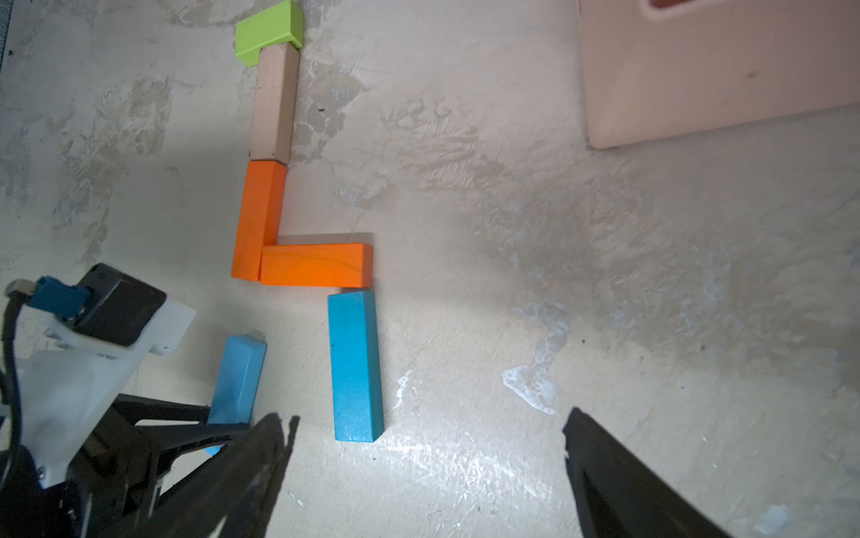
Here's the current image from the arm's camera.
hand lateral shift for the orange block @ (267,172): 5 inches left
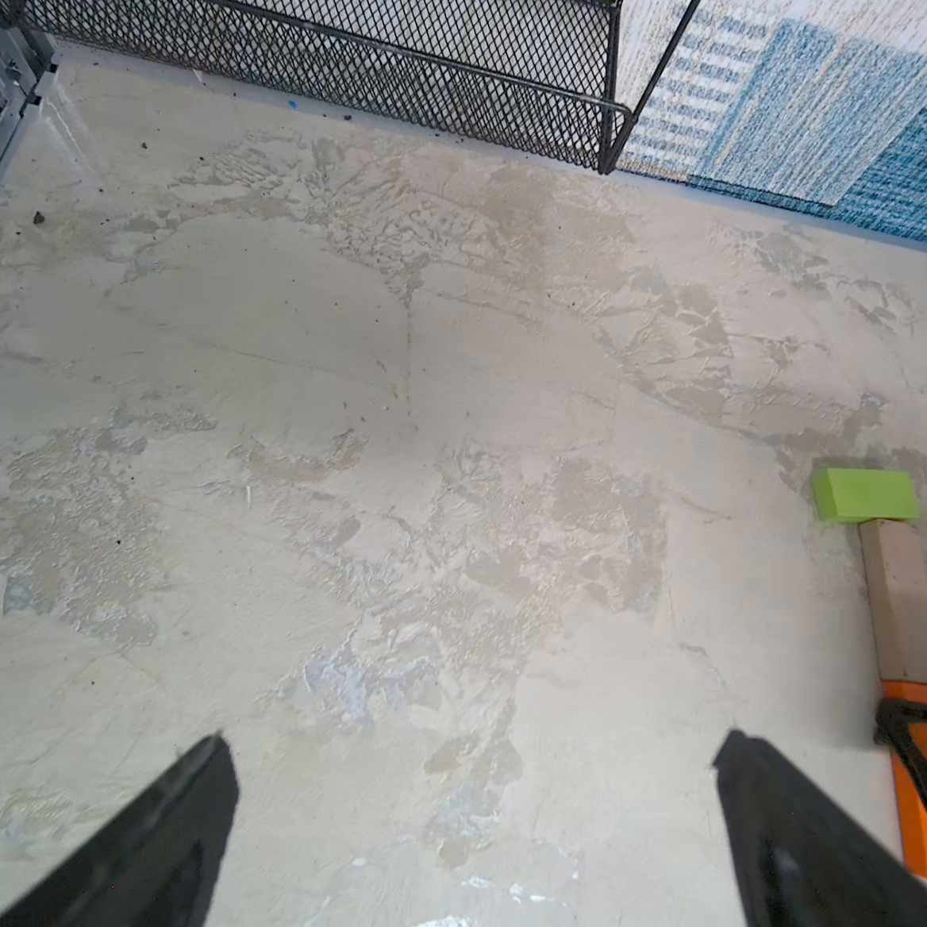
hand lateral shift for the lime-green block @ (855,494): 9 inches right
